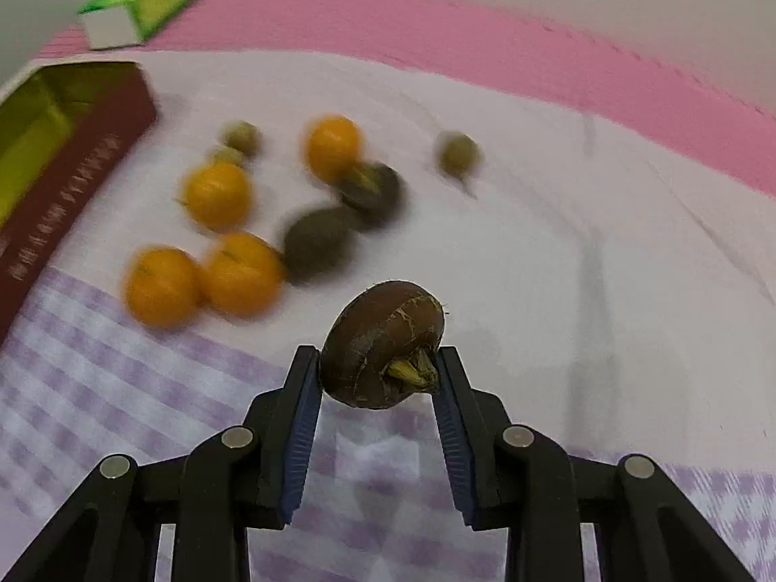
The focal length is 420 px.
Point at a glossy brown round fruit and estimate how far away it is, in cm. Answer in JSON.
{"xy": [384, 351], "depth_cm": 10.3}
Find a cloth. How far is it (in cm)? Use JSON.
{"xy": [614, 267], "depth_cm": 20.3}
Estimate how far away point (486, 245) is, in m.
0.213
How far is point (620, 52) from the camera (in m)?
0.334
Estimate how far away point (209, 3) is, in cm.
41.1
